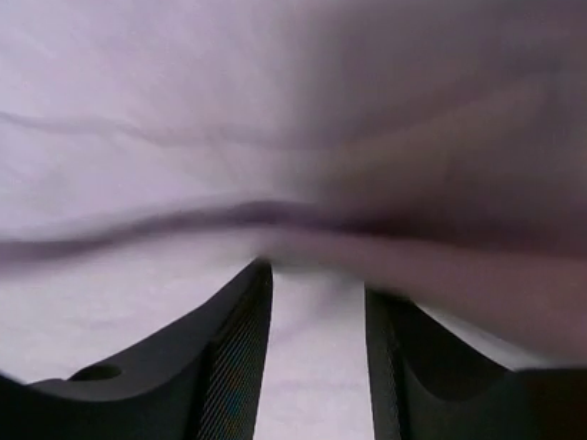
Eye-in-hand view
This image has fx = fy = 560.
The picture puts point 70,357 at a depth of 26.9cm.
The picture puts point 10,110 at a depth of 15.3cm.
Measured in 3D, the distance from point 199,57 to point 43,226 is 10.8cm.
